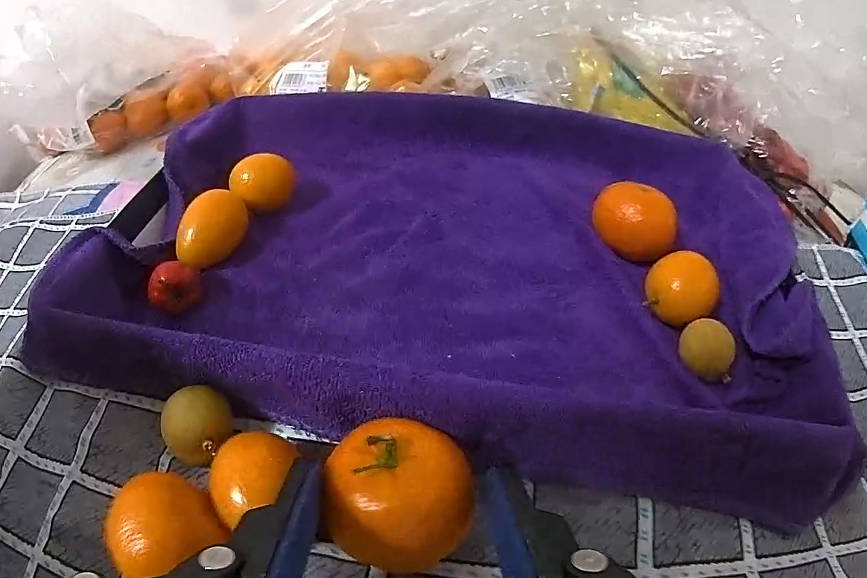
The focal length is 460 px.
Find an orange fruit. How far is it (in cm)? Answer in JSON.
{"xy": [398, 506], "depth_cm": 10.4}
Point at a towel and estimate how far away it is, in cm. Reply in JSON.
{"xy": [436, 277], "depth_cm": 19.4}
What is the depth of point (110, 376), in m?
0.160
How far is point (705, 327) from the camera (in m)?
0.148
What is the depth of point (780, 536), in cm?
11.5
